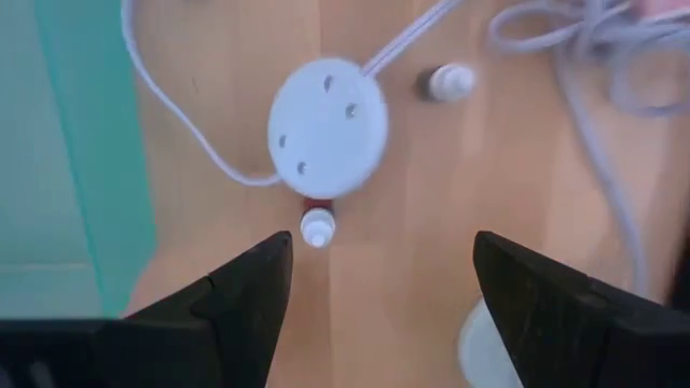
Please report the distance between the lens and the white disc at pixel 327,127. Reply in plain English. Around 16.6 cm.
Which way to the white-capped bottle at pixel 317,225 from the tool tip, left or right? Reply in plain English. The answer is left.
Test item: indicate whether the white disc at pixel 327,127 is located left or right of the gripper. Reply in plain English. Left, no doubt.
